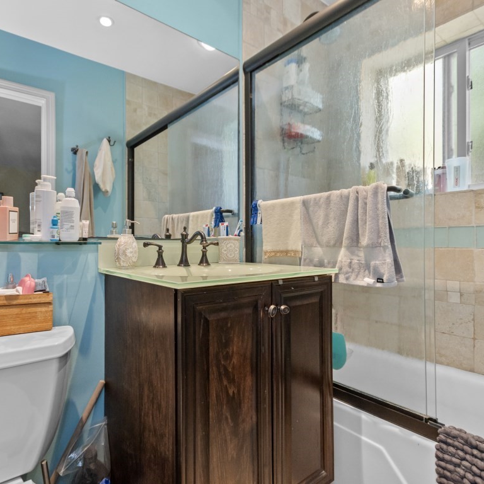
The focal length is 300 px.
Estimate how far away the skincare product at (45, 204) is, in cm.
96.3
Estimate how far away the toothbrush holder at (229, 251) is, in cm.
133.0
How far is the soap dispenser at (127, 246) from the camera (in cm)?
113.6
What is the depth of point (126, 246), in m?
1.09
